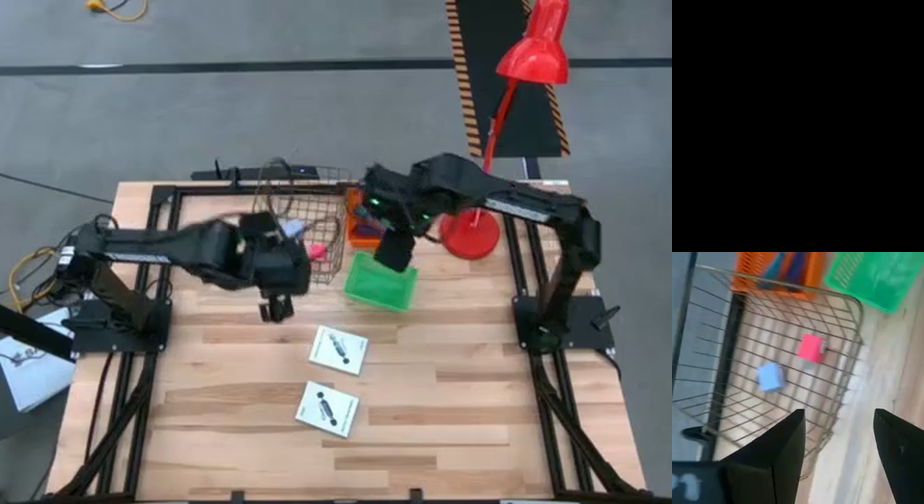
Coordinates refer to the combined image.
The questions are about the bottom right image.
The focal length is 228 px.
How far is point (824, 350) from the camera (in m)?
0.385
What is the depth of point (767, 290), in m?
0.366
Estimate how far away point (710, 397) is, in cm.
46.4
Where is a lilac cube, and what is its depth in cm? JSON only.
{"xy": [770, 377], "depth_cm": 39.1}
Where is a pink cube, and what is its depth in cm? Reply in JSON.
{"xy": [811, 348], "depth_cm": 35.7}
